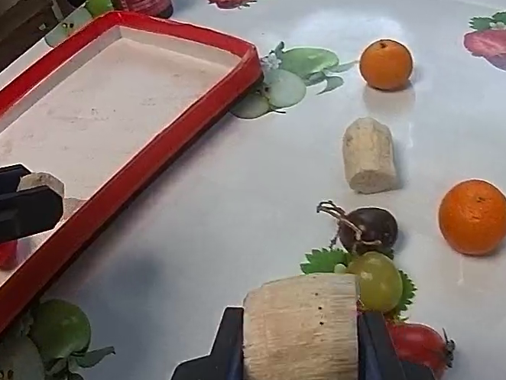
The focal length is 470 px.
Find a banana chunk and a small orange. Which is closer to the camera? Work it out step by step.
Banana chunk: pixel (302, 356), depth ≈ 10.3 cm
Small orange: pixel (476, 215), depth ≈ 20.9 cm
Compare the depths: 10.3 < 20.9
Closer: banana chunk
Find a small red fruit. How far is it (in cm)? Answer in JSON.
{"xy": [1, 256], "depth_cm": 25.1}
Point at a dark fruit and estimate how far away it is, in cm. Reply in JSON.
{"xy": [370, 228], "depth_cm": 21.9}
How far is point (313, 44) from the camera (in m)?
0.36
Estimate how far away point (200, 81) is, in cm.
35.0
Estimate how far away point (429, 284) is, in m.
0.22
